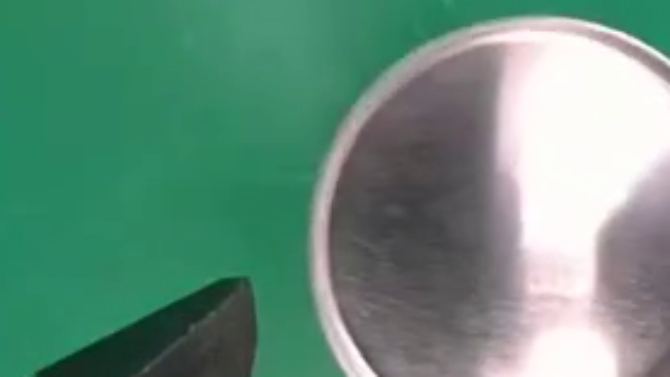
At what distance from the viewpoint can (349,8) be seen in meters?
0.215

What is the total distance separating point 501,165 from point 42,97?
155 millimetres

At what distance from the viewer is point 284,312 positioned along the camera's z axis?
222 mm

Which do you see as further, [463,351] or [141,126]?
[141,126]

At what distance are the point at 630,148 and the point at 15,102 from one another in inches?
6.92

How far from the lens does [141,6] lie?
0.732 feet

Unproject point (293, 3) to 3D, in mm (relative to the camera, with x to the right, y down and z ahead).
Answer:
(-10, -50, 217)

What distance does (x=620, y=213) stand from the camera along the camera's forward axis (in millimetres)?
115

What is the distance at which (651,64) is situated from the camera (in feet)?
0.357

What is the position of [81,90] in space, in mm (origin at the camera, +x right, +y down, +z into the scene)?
(-67, -27, 228)

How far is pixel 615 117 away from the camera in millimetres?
111

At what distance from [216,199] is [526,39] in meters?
0.129

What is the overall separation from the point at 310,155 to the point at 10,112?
3.26 inches

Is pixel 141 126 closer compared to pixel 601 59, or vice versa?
pixel 601 59

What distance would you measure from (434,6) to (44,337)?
140 mm

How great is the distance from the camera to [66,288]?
0.756ft

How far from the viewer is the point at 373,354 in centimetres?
12.1

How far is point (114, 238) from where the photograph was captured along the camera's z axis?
22.9cm

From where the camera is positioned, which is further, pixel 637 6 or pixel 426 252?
pixel 637 6

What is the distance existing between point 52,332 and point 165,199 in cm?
4.9

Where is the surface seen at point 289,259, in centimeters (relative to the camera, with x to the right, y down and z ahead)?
(-1.1, 2.0, 22.1)
